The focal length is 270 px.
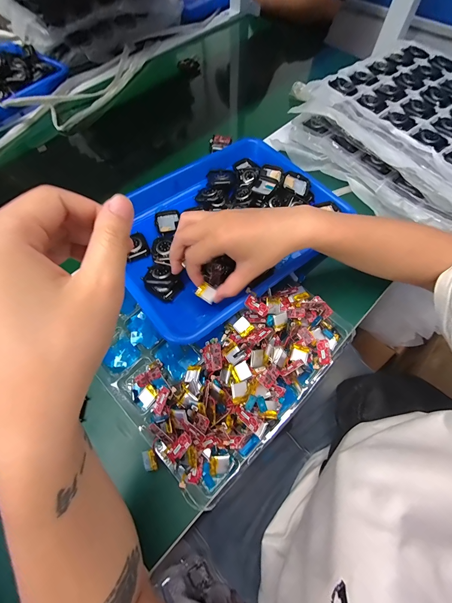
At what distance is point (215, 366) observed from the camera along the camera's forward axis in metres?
0.295

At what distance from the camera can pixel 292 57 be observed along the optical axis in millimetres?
972

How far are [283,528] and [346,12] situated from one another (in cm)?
132.0

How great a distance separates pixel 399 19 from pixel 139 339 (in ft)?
2.325

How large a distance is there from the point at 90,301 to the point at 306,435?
46.4cm

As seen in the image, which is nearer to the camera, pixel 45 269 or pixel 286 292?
pixel 45 269

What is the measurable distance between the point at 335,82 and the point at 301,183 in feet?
0.581

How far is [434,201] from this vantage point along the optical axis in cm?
36.2

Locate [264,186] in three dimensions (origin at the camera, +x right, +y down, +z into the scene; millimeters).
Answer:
(58, -174, 402)

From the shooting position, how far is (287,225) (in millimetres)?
258

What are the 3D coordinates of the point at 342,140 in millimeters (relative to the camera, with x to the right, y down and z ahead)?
(190, -264, 434)

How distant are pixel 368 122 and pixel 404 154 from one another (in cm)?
7.1

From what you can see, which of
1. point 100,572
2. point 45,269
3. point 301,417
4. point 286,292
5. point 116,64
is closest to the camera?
point 45,269

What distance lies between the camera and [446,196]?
0.352 metres

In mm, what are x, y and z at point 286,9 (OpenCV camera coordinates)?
(169, -816, 740)

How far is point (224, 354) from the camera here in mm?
294

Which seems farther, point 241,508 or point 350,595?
point 241,508

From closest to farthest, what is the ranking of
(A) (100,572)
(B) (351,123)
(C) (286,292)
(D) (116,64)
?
(A) (100,572) < (C) (286,292) < (B) (351,123) < (D) (116,64)

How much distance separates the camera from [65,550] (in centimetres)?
13.8

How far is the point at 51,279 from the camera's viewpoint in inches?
4.48

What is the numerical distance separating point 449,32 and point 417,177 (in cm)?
68.9

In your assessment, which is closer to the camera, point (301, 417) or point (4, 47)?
point (301, 417)

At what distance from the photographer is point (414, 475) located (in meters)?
0.222
